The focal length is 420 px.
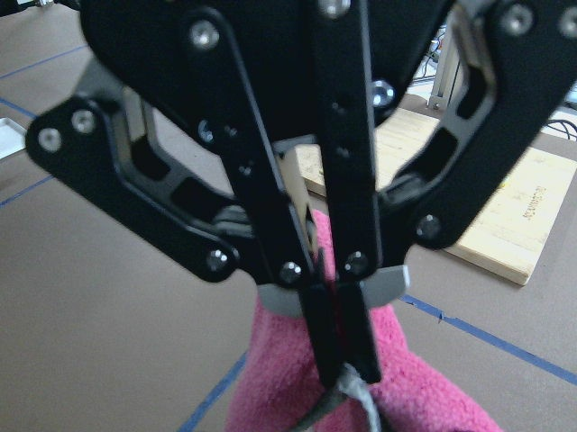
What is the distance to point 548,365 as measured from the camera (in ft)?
1.166

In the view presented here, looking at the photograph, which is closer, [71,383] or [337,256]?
[337,256]

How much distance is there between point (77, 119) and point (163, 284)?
36.2 cm

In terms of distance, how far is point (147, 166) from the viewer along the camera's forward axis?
10.7cm

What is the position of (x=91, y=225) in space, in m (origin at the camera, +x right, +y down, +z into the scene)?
(-0.238, 0.013, 0.500)

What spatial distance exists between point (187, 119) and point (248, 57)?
0.019m

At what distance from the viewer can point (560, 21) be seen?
0.075 meters

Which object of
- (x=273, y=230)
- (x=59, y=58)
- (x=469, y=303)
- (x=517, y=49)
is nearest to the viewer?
(x=517, y=49)

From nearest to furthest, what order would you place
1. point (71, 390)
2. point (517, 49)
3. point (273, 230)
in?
1. point (517, 49)
2. point (273, 230)
3. point (71, 390)

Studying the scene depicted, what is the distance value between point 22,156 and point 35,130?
2.062ft

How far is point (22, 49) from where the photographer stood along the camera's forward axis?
947 mm

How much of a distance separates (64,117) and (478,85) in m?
0.090

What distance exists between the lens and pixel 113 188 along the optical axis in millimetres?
99

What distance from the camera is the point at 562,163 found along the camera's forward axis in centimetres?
54.3

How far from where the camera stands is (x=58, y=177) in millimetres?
98

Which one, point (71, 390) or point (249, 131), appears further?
point (71, 390)

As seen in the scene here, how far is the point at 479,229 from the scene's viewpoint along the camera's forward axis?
457 millimetres

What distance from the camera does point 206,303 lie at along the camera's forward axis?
41.1 cm

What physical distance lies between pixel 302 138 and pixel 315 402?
93mm

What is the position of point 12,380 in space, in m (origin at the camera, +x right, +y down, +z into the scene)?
(-0.239, 0.143, 0.357)

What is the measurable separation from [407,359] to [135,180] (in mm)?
107

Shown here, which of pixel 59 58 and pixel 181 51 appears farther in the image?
pixel 59 58

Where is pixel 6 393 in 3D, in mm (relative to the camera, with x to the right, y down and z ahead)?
(-238, 151, 348)
